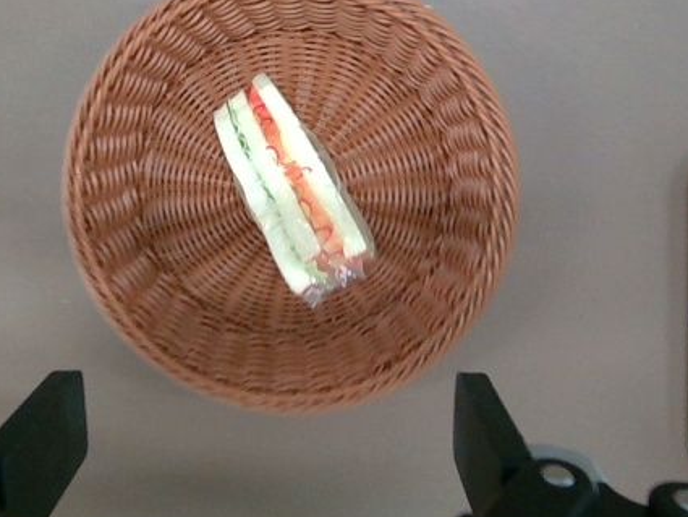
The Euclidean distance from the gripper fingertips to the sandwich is 197mm.
